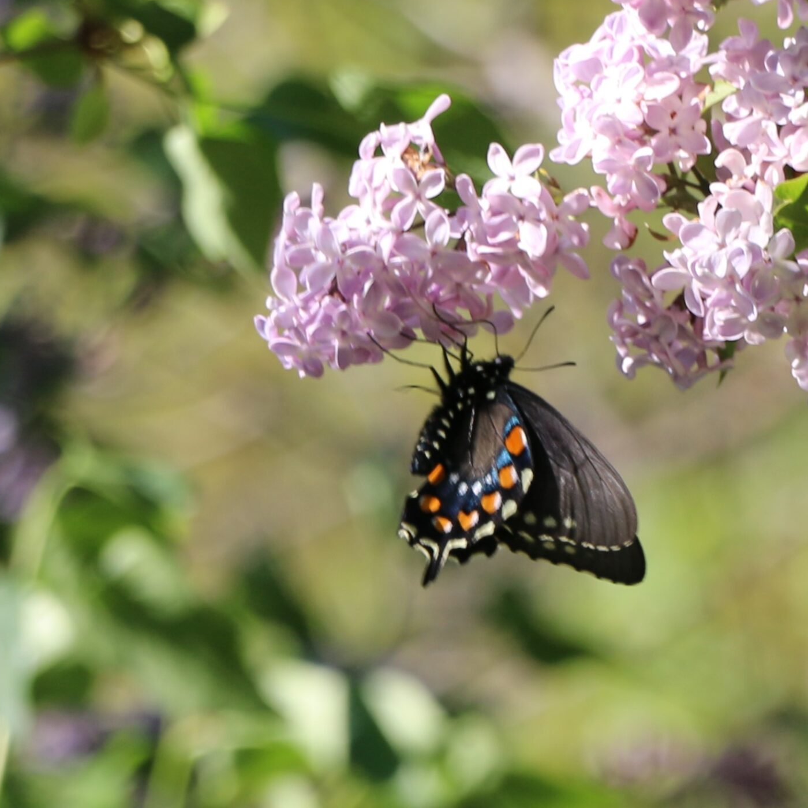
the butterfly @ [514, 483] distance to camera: 466 mm.
